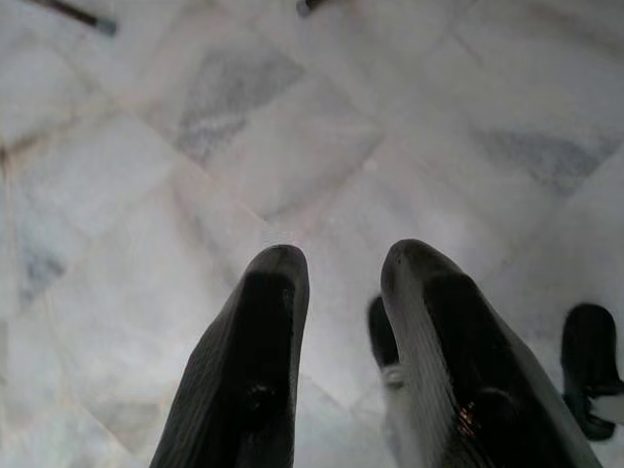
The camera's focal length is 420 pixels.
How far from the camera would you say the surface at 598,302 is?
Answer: 622 millimeters.
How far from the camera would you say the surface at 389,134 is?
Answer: 688 millimeters.
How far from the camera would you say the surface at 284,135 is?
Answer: 710 millimeters.
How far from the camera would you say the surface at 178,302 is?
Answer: 716 millimeters.
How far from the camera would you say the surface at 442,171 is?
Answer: 672 millimeters.
